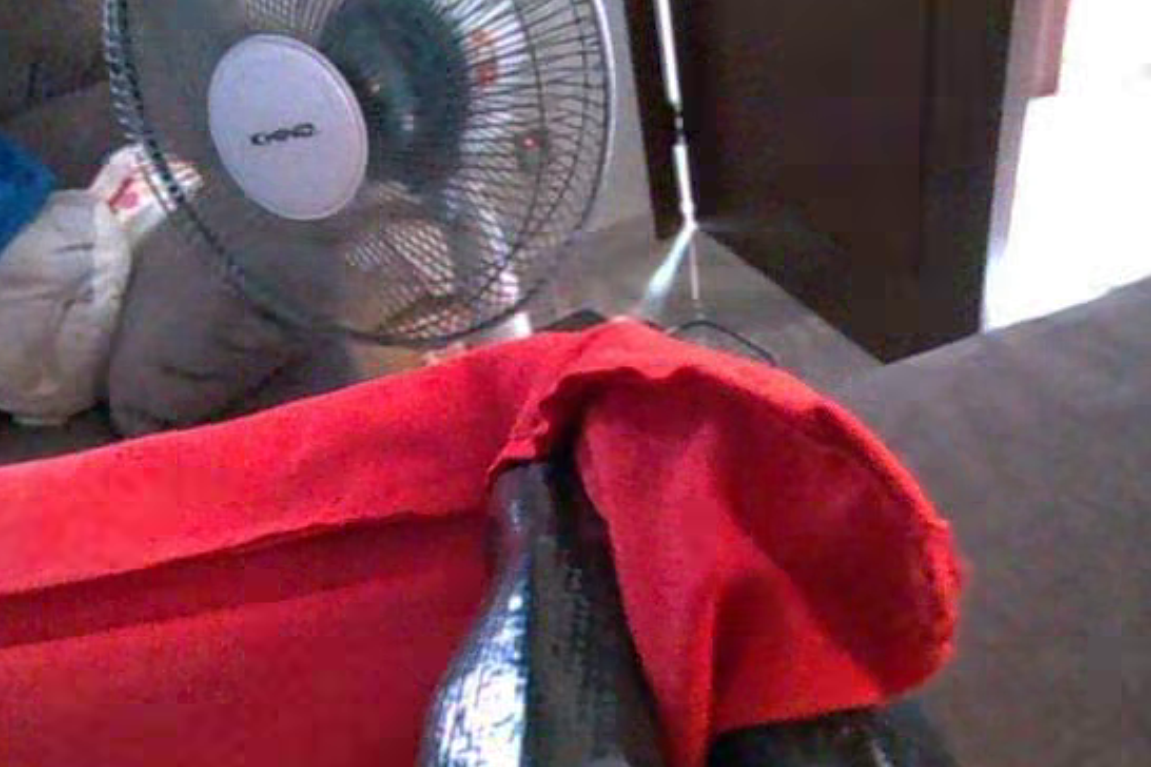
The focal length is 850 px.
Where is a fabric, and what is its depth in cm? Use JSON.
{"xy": [47, 310], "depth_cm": 90.3}
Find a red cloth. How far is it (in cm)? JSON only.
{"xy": [142, 669], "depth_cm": 10.2}
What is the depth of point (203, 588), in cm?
10.2
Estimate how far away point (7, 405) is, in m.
0.951
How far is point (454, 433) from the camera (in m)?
0.097
